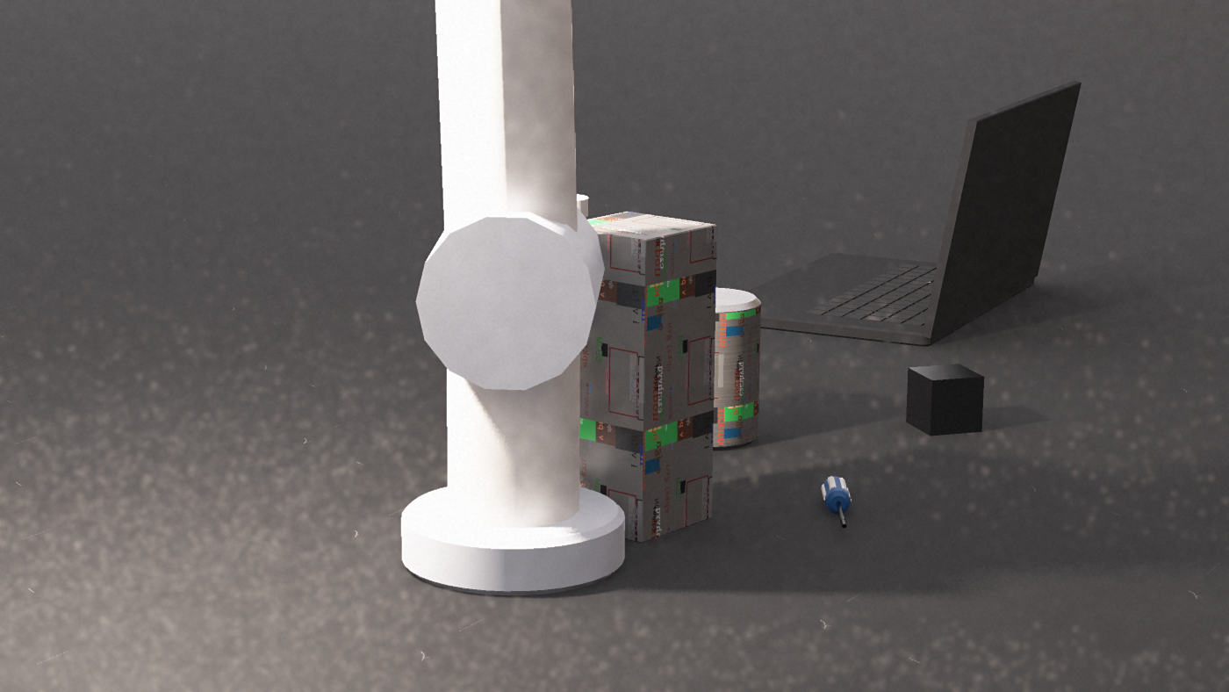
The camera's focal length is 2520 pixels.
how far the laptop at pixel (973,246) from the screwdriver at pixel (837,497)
0.60 m.

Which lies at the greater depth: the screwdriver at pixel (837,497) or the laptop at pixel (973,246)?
The laptop.

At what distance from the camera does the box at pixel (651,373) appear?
1.63 m.

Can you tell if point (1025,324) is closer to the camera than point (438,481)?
Nope.

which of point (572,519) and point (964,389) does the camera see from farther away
Point (964,389).

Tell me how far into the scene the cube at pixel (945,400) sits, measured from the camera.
1.92 m.

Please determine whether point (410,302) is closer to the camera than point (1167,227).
Yep.

